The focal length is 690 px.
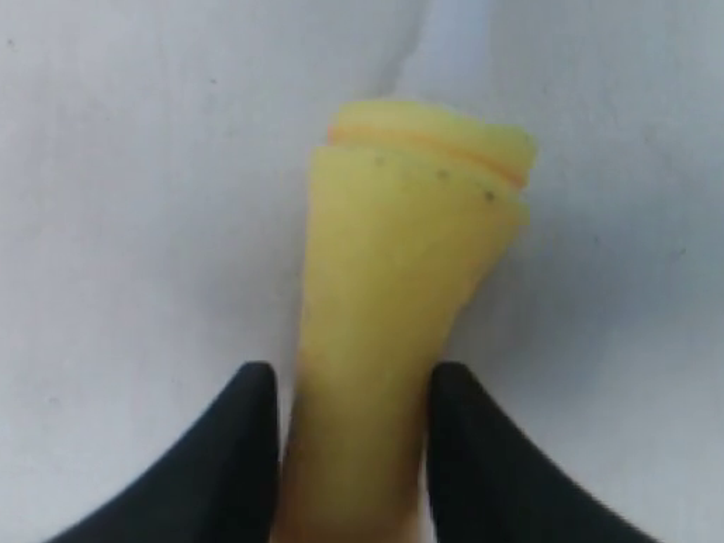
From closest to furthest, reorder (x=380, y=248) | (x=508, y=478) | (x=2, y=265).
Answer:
(x=508, y=478) → (x=380, y=248) → (x=2, y=265)

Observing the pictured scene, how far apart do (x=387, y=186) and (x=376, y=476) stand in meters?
0.044

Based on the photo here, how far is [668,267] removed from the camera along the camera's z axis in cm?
14.2

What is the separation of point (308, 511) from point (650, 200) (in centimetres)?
9.2

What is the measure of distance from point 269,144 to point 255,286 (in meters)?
0.031

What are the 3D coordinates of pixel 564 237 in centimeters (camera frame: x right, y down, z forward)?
(4.2, -0.7, 14.4)

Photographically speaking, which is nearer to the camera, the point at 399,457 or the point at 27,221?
the point at 399,457

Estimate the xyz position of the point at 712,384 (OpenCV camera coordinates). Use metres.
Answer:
(0.068, 0.022, 0.140)

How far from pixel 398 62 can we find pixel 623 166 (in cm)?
5.2

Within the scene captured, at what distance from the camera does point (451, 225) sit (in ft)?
0.350

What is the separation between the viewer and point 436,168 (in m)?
0.105

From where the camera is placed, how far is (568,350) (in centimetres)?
14.1

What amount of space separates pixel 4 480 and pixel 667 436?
131 millimetres

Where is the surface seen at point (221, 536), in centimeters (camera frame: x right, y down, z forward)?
(-1.5, 2.7, 7.4)

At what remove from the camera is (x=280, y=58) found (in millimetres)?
150

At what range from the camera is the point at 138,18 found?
5.98 inches

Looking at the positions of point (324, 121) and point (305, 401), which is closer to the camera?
point (305, 401)

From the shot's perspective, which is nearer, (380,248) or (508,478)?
(508,478)

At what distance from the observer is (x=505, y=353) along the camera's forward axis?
141mm

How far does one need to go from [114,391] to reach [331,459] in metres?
0.057

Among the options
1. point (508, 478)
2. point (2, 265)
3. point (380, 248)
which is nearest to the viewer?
point (508, 478)

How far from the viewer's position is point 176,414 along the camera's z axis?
0.465ft

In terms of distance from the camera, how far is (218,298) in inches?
5.68
